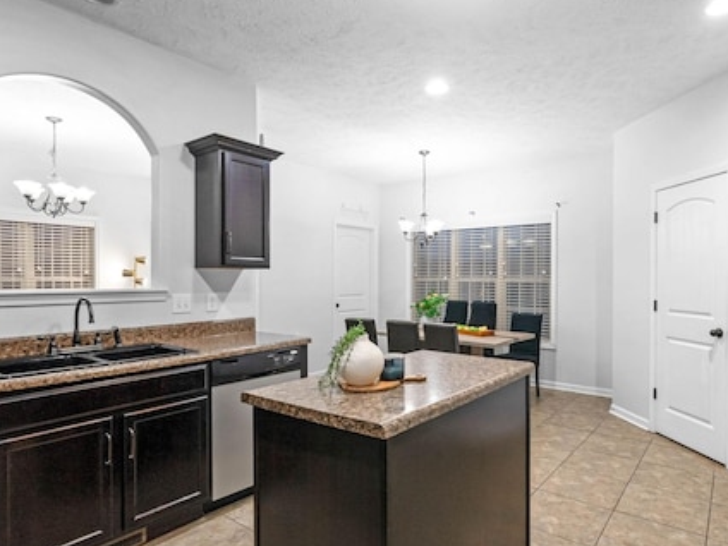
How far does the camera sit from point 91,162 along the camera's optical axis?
6.18 metres

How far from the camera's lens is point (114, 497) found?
2307 mm

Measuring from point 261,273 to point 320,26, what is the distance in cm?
313

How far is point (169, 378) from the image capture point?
2.49 meters

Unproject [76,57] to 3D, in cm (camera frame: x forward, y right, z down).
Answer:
(276, -153, -116)

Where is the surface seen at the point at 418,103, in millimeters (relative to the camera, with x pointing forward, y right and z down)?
(3883, 458, -1379)

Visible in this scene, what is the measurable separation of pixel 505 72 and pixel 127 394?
297 cm

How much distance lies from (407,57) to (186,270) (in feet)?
6.48

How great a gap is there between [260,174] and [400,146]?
225cm

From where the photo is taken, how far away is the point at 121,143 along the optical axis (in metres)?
5.35

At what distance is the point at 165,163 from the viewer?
3.12m

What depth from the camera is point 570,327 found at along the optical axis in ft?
17.2

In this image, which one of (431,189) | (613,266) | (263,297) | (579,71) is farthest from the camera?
(431,189)

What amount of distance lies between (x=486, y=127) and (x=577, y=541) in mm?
3440

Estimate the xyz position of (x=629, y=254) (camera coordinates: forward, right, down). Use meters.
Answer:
(4.10, 2.40, -0.16)

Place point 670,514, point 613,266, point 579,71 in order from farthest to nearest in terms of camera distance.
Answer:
point 613,266
point 579,71
point 670,514

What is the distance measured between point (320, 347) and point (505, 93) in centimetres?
379

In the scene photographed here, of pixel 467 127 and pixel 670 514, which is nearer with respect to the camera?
pixel 670 514

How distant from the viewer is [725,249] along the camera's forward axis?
306 centimetres

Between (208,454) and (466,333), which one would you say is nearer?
(208,454)

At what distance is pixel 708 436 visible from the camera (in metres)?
3.19

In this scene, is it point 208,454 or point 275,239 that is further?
point 275,239

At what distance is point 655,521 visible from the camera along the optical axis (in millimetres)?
2432
